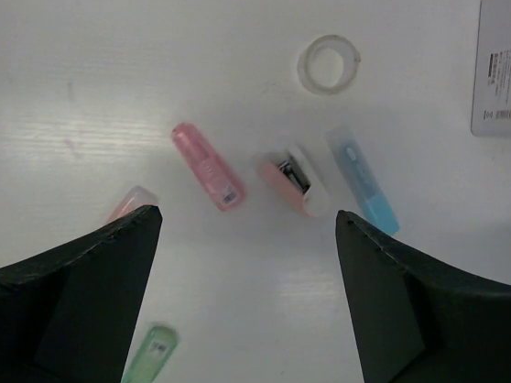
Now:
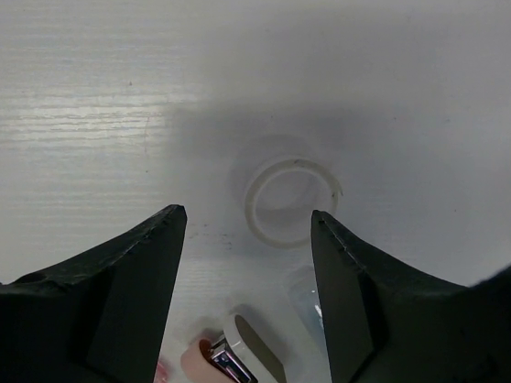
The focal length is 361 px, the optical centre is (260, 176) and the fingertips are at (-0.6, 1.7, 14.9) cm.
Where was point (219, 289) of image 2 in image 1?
[281, 131]
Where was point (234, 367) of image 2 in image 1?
[295, 175]
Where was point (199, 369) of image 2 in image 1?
[271, 174]
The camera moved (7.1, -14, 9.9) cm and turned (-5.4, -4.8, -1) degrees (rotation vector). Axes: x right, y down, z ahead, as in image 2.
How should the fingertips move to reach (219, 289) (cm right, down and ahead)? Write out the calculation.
Same point in image 1: (281, 131)
Lens distortion: small
Corrected for the turn = (281, 131) rotated by (5.4, 4.8, 1) degrees = (313, 96)
Parallax in y = 96 - 289 = -193 px
Pixels from centre = 96 - 176 = -80 px
Depth = (focal length × move down - pixels from centre × move ahead) / parallax = (361 × (-14) - (-80) × 9.9) / (-193) = (-5054 - (-792)) / (-193) = -4262 / (-193) = 22.1 cm
Right of the camera = (x - centre x) × depth / focal length = (219 - 260) × 22.1 / 361 = -2.5 cm
Down from the camera = (y - centre y) × depth / focal length = (289 - 176) × 22.1 / 361 = 6.9 cm
Offset = (right, down, depth) - fingertips = (-2.5, 6.9, 22.1) - (-0.6, 1.7, 14.9) = (-1.9, 5.2, 7.2) cm
Between the fingers? no
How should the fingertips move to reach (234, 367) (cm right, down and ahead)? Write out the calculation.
Same point in image 1: (295, 175)
Lens distortion: small
Corrected for the turn = (295, 175) rotated by (5.4, 4.8, 1) degrees = (326, 142)
Parallax in y = 142 - 367 = -225 px
Pixels from centre = 142 - 176 = -34 px
Depth = (focal length × move down - pixels from centre × move ahead) / parallax = (361 × (-14) - (-34) × 9.9) / (-225) = (-5054 - (-336.6)) / (-225) = -4717.4 / (-225) = 21.0 cm
Right of the camera = (x - centre x) × depth / focal length = (234 - 260) × 21.0 / 361 = -1.5 cm
Down from the camera = (y - centre y) × depth / focal length = (367 - 176) × 21.0 / 361 = 11.1 cm
Offset = (right, down, depth) - fingertips = (-1.5, 11.1, 21.0) - (-0.6, 1.7, 14.9) = (-0.9, 9.4, 6.1) cm
Between the fingers? no
